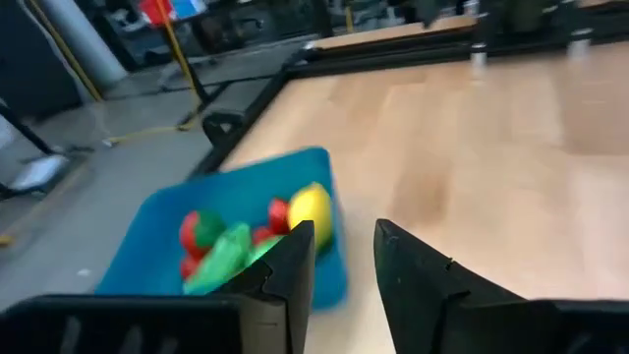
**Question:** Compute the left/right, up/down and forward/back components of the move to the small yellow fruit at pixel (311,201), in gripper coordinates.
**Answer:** 16 mm left, 53 mm down and 149 mm forward

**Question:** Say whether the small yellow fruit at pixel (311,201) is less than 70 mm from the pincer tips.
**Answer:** no

